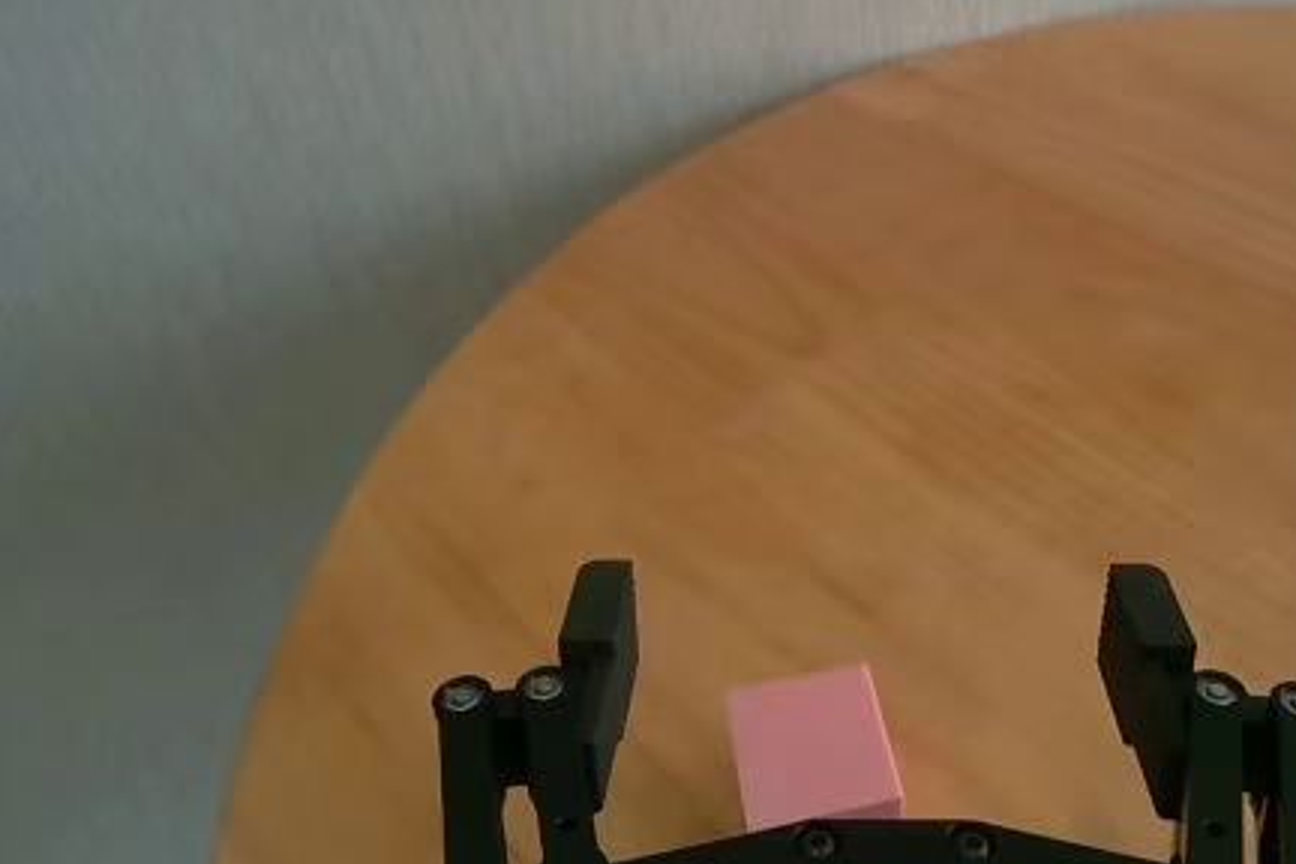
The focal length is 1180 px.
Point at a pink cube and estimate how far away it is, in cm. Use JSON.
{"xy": [814, 742], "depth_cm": 22.9}
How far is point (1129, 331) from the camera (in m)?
0.35
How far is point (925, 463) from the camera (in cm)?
32.0
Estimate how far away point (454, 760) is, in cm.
13.3
